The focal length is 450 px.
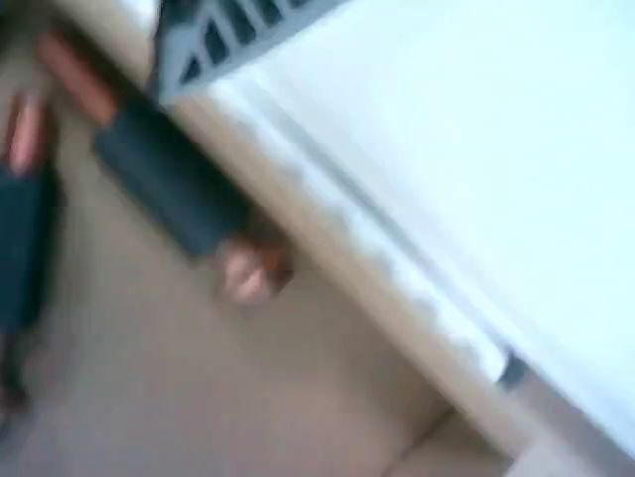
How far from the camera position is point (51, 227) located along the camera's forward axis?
0.244m

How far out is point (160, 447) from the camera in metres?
0.229

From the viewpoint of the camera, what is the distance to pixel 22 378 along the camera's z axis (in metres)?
0.227

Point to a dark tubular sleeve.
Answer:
[170,184]

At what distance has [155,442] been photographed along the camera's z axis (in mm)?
229
